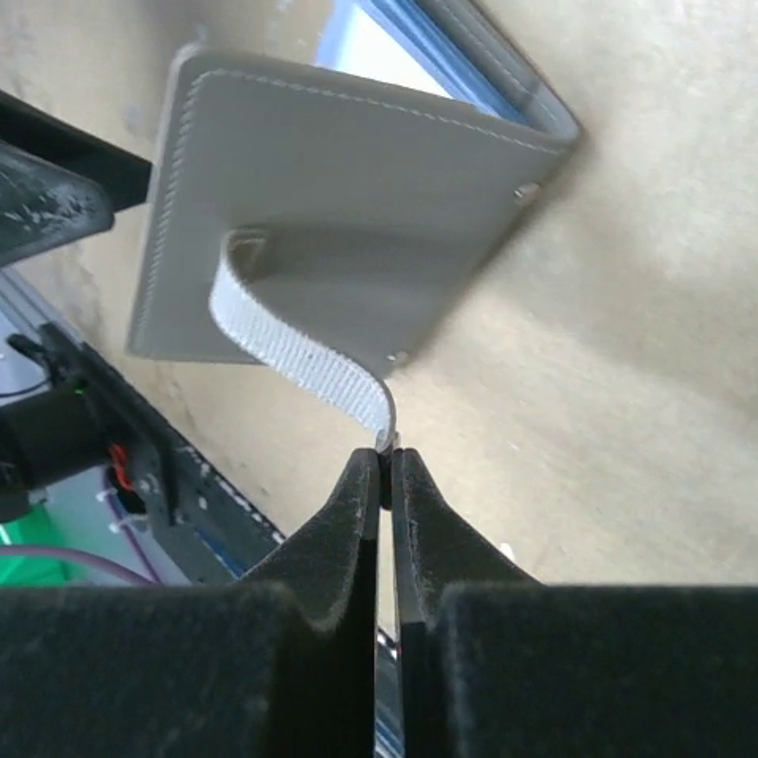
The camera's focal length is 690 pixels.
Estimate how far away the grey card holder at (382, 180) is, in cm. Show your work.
Physical span ≈ 8.3 cm
Edges: (154, 177), (529, 204)
Span in the image = √((529 − 154)² + (204 − 177)²) = 376 px
Depth = focal length × physical span / span in the image = 690 × 8.3 / 376 = 15.2 cm
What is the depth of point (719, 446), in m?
0.15
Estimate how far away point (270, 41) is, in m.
0.22
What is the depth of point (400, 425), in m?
0.24
